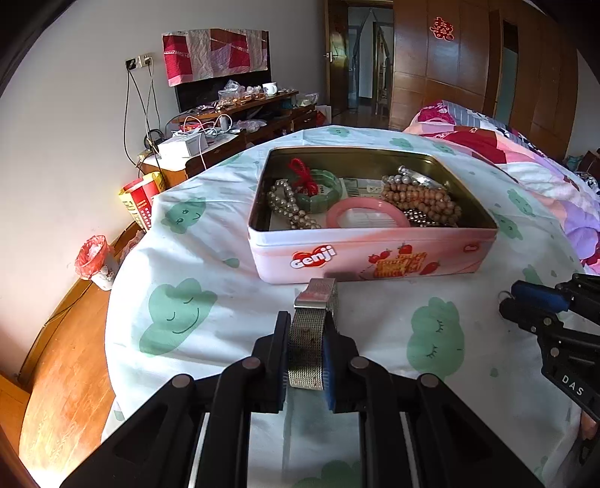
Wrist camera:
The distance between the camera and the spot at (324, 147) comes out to 23.6 cm.
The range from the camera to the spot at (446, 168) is 20.8 cm.
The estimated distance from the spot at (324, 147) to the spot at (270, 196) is 8.9 cm.
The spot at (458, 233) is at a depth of 13.5 cm.
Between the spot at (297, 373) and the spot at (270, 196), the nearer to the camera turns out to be the spot at (297, 373).
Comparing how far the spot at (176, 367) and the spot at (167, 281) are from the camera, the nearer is the spot at (176, 367).
